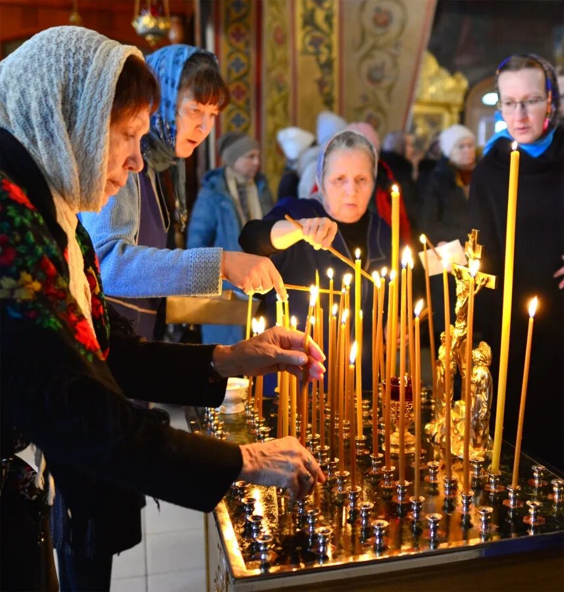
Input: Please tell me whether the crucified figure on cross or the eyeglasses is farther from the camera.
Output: The eyeglasses
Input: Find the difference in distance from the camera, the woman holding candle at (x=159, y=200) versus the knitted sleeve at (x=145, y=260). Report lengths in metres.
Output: 0.34 m
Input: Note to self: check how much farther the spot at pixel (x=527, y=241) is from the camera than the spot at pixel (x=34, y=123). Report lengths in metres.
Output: 1.01 m
